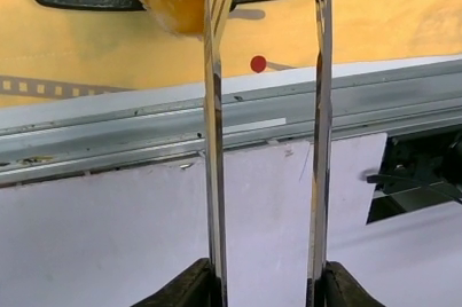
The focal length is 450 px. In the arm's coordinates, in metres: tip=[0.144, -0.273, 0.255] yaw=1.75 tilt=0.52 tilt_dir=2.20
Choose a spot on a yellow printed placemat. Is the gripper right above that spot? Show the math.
Yellow printed placemat: at (4, 49)
Where the gripper would land: (124, 56)
Error right in the image ≈ -0.072 m
Error up in the image ≈ 0.015 m
Image right, in the arm's axes = (cos(yaw), sin(yaw)) = (cos(1.75), sin(1.75)) = (-0.178, 0.984)
Image up, in the arm's axes = (-sin(yaw), cos(yaw)) = (-0.984, -0.178)
Move = error right × image right + error up × image up = -0.072 × (-0.178, 0.984) + 0.015 × (-0.984, -0.178) = (-0.002, -0.074) m
New position = tip + move = (0.144, -0.273) + (-0.002, -0.074) = (0.142, -0.347) m
Distance to move = √((-0.002)² + (-0.074)²) = 0.074 m
Lined up (within 0.02 m)? 0.074 ≥ 0.02, so no
